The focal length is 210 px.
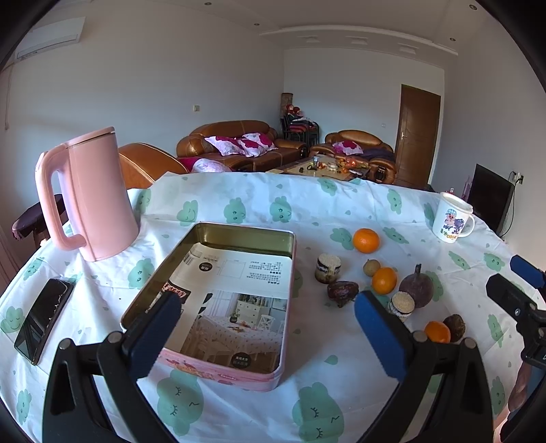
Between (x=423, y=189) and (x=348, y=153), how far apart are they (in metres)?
1.88

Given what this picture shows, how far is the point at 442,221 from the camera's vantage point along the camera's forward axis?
354mm

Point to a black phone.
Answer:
(44, 319)

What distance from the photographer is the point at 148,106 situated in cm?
178.7

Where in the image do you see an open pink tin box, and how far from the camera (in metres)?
[218, 300], 0.234 metres

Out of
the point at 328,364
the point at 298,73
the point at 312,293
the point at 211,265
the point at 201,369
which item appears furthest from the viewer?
the point at 298,73

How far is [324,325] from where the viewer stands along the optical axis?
20.8cm

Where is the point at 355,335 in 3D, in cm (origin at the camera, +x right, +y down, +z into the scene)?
(9.6, 11.2, 19.3)

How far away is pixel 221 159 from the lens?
6.863 ft

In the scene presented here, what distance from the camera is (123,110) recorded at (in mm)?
1543

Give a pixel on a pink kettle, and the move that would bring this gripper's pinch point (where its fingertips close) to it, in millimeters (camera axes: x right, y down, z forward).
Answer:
(92, 198), offset (-274, -90, 109)

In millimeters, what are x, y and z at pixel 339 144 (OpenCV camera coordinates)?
(1249, -1538, 3234)

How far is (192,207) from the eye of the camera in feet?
1.31

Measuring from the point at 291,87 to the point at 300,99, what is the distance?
1.222 ft

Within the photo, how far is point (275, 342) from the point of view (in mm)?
190

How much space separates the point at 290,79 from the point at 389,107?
220.3cm

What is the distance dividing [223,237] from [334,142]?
387.6 cm

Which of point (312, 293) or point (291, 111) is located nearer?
point (312, 293)

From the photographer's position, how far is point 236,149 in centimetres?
232.8

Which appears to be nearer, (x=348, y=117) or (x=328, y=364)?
(x=328, y=364)
